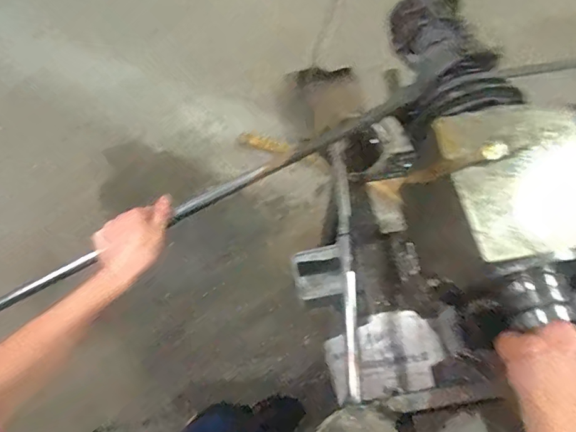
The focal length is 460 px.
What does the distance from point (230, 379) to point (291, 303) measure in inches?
11.74

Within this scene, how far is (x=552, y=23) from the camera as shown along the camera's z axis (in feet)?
7.383

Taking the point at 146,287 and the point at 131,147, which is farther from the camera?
the point at 131,147

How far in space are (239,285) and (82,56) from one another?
92.3 cm

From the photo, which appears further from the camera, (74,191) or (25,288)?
(74,191)

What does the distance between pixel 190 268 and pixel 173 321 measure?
0.180 metres

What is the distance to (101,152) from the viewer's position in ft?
5.643

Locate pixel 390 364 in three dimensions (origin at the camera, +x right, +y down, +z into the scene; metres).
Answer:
(0.156, 0.227, 0.710)

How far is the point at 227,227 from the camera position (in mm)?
1615

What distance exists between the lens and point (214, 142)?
1753 mm

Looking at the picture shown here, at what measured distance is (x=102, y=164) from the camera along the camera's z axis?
173.5cm

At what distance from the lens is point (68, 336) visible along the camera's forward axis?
4.568 feet

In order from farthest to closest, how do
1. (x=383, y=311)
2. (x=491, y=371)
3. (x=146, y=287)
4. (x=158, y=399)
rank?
(x=146, y=287)
(x=158, y=399)
(x=383, y=311)
(x=491, y=371)

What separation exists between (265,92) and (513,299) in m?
1.398

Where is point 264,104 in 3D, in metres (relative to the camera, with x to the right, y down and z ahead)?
(-0.091, -0.429, 1.770)

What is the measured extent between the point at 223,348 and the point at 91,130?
93.4 cm

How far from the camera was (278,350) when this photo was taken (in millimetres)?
1444

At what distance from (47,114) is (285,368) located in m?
1.211

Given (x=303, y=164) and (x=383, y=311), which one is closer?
(x=383, y=311)

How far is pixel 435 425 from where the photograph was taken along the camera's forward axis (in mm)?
545

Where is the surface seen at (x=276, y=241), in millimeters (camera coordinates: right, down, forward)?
(-40, 85, 1551)

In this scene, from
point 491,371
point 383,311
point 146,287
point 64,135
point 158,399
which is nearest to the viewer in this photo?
point 491,371

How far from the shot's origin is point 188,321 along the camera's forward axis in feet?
4.790
